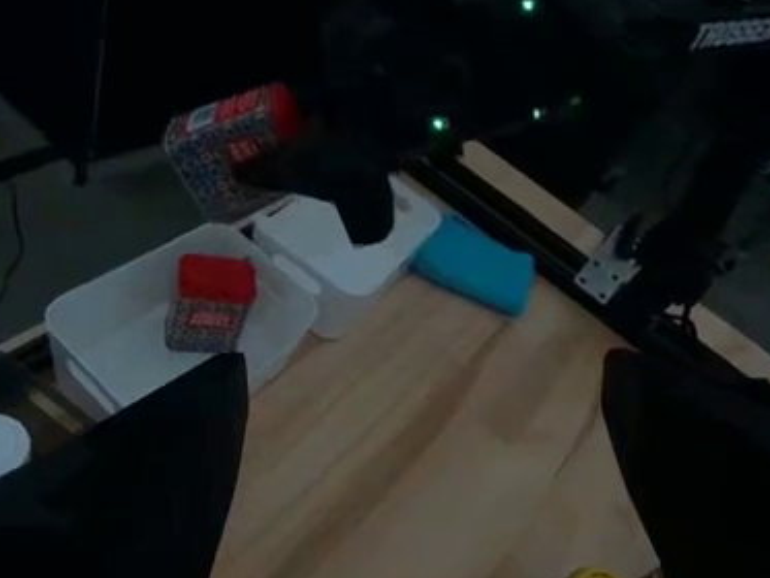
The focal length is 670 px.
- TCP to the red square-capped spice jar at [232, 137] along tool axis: 13.0 in
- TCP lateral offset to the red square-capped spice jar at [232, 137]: left by 3.8 in
